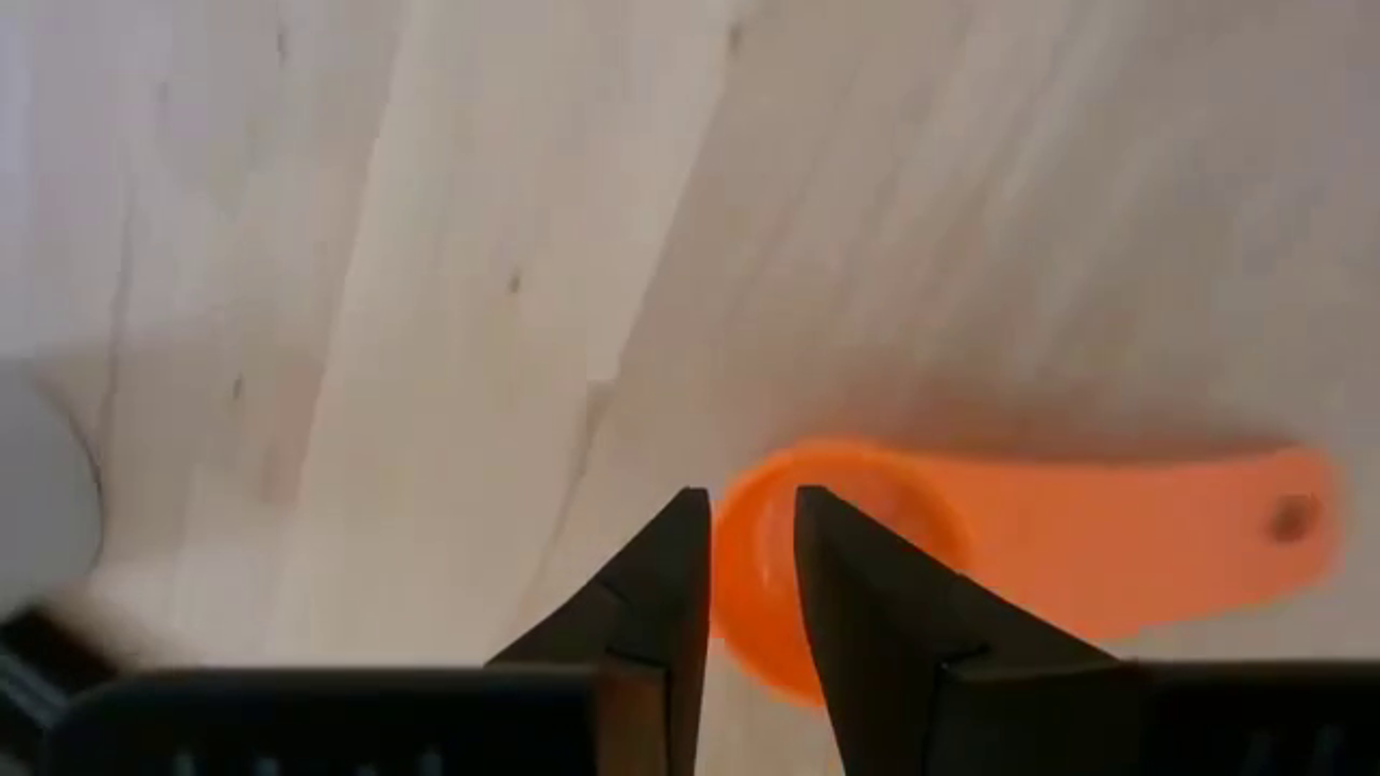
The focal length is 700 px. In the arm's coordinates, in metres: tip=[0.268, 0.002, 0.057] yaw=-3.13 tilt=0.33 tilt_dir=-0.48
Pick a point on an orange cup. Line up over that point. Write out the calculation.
Orange cup: pixel (923, 514)
Spot straight below the gripper: (817, 420)
Error right in the picture ≈ 0.025 m
Error up in the picture ≈ -0.013 m
Picture right, in the arm's axes = (cos(yaw), sin(yaw)) = (cos(-3.13), sin(-3.13)) = (-1.000, -0.012)
Picture up, in the arm's axes = (-sin(yaw), cos(yaw)) = (0.012, -1.000)
Move = error right · picture right + error up · picture up = 0.025 · (-1.000, -0.012) + (-0.013) · (0.012, -1.000) = (-0.025, 0.013) m
New position = tip + move = (0.268, 0.002) + (-0.025, 0.013) = (0.243, 0.015) m
Distance to move = √((-0.025)² + 0.013²) = 0.028 m
Lined up before moving (within 0.02 m)? 0.028 ≥ 0.02, so no
